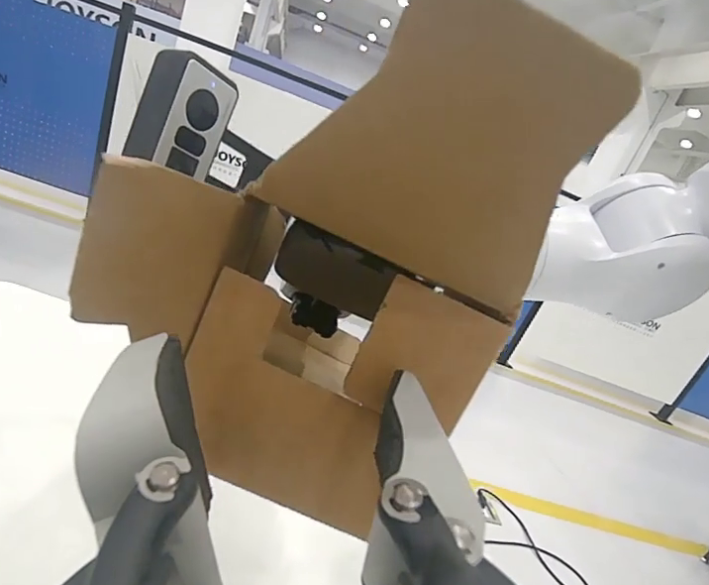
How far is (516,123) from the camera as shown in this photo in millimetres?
91

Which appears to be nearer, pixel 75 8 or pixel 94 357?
pixel 94 357

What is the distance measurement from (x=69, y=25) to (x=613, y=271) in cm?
311.1

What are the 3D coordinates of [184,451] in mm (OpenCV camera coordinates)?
(-35, 32, 90)

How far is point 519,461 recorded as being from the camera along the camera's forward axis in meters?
2.176

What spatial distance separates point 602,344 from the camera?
358.5 centimetres

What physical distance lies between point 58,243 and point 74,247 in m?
0.080

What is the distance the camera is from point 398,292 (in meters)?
0.125

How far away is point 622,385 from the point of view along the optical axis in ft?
12.000

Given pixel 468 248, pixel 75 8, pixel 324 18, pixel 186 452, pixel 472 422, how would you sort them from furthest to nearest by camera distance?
pixel 324 18 > pixel 75 8 > pixel 472 422 > pixel 468 248 > pixel 186 452

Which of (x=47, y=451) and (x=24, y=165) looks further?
(x=24, y=165)

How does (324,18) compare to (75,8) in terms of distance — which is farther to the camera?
(324,18)

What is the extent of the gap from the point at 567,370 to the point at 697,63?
3438 mm

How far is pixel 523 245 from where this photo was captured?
109mm

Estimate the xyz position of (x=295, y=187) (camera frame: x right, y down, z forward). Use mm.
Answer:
(-14, -24, 115)

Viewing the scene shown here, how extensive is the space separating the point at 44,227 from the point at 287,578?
9.307ft

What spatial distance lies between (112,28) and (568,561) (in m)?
3.281

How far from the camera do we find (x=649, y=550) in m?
1.841

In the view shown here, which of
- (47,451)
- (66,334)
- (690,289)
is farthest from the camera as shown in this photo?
(66,334)

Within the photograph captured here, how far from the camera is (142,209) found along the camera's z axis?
106 millimetres

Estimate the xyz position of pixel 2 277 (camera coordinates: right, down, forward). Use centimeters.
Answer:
(-144.9, -8.6, 181.0)

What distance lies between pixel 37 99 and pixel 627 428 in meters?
4.116

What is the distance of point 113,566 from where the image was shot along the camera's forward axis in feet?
0.201
